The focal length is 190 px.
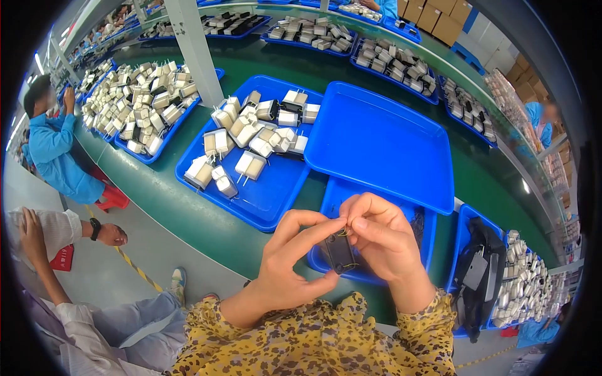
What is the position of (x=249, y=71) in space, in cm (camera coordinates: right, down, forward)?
(-18.9, -45.1, 61.6)

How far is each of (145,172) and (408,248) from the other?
52.2cm

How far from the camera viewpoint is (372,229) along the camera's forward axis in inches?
6.83

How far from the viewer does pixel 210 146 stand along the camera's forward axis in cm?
32.8

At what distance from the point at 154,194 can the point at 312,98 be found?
42.0 cm

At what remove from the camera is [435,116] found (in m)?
0.55

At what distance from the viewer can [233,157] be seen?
361 mm

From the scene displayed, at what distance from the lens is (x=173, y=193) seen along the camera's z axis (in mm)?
343

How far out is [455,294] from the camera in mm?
278

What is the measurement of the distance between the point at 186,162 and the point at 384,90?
648mm

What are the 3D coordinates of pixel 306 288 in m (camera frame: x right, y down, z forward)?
(0.007, 0.103, 0.184)

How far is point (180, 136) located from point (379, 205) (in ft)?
1.50

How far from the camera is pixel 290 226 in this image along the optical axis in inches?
7.57

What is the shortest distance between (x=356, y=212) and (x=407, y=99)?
604 millimetres

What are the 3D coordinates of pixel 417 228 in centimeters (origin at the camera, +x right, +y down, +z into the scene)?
(24.7, 7.9, 34.5)

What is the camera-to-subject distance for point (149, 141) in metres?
0.35

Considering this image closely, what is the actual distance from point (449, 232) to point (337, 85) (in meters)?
0.43

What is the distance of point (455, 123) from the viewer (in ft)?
1.78
